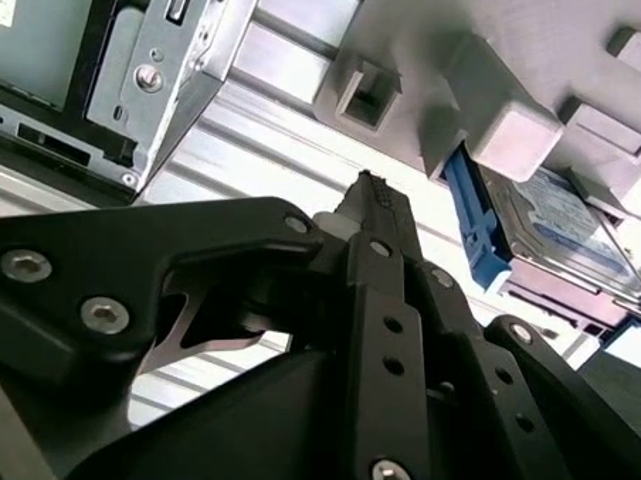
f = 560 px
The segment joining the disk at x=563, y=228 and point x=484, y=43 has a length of 0.114 m.
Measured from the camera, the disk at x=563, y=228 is 0.279 m away.
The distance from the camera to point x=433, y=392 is 0.094 m.
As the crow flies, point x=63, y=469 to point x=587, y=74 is 0.349 m.
